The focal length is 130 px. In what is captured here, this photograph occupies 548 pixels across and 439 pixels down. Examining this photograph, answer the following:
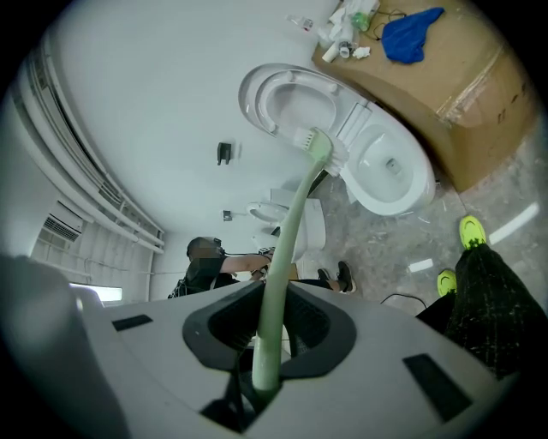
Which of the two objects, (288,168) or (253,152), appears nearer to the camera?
(253,152)

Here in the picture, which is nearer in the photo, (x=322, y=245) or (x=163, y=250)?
(x=322, y=245)

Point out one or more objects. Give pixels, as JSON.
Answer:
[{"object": "toilet brush", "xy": [291, 224]}]

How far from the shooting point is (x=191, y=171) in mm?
1243

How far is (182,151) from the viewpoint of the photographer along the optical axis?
3.299 feet

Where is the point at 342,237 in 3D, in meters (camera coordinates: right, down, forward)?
(0.670, 0.182, 1.175)

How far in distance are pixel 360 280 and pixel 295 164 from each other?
1.253 metres

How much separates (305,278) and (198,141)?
207.2cm

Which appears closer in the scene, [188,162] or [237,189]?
[188,162]

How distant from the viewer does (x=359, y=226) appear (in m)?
0.994

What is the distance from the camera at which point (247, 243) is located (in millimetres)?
2806

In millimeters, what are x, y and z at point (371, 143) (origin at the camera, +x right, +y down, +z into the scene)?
(541, -420, 556)

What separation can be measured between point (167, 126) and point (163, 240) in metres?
3.012

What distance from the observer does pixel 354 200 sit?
1.057 meters

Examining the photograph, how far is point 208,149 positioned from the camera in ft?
3.410

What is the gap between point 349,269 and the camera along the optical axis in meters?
1.033

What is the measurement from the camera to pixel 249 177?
1.412 meters

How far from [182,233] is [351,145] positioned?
359.2cm
